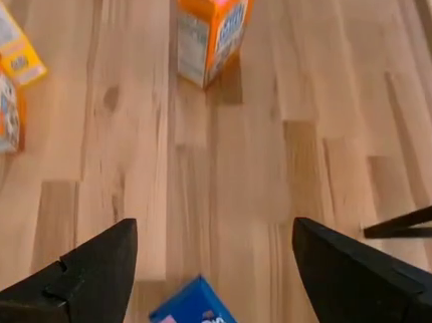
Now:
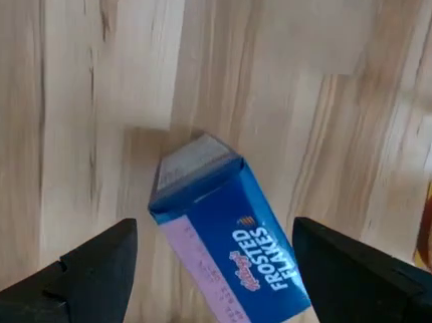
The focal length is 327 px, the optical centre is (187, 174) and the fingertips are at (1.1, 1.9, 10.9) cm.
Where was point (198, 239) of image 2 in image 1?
out of view
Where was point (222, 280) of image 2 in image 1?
out of view
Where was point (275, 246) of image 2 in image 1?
out of view
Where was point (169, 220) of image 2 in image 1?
[160, 320]
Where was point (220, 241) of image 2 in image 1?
out of view
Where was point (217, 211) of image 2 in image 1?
[189, 309]
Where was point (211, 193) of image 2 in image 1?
[183, 298]
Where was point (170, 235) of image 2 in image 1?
out of view
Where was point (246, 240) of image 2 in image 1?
out of view
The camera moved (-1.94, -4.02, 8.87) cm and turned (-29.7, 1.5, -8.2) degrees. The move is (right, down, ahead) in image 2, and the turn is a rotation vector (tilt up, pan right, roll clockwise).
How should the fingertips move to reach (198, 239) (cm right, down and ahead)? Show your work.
In image 1: out of view, so can't triangulate
Estimated depth ≈ 12.3 cm
Right of the camera = (x - centre x) * depth / focal length = (198 - 187) * 12.3 / 327 = 0.4 cm
Down from the camera = (y - centre y) * depth / focal length = (239 - 174) * 12.3 / 327 = 2.4 cm
From the fingertips = (right, down, depth) - fingertips = (0.4, 2.4, 12.3) - (1.1, 1.9, 10.9) = (-0.7, 0.5, 1.4) cm
If I closed now, would that point be between the fingertips? maybe
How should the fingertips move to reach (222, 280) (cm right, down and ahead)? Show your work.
In image 1: out of view, so can't triangulate
Estimated depth ≈ 12.8 cm
Right of the camera = (x - centre x) * depth / focal length = (222 - 187) * 12.8 / 327 = 1.4 cm
Down from the camera = (y - centre y) * depth / focal length = (280 - 174) * 12.8 / 327 = 4.1 cm
From the fingertips = (right, down, depth) - fingertips = (1.4, 4.1, 12.8) - (1.1, 1.9, 10.9) = (0.3, 2.2, 1.9) cm
If I closed now, would that point be between the fingertips? no
